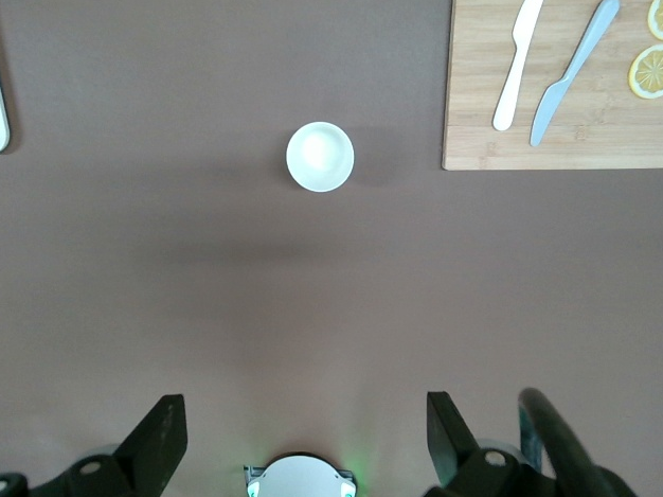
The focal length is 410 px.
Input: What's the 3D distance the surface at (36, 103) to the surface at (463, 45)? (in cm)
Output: 53.9 cm or so.
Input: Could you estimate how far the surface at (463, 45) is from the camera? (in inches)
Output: Close to 18.9 in.
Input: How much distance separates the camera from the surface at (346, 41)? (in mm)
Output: Depth: 493 mm.
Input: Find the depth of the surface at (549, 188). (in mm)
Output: That's 542 mm.
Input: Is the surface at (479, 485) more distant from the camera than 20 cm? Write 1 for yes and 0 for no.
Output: 0
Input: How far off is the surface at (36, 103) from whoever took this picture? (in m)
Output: I'd estimate 0.523 m.
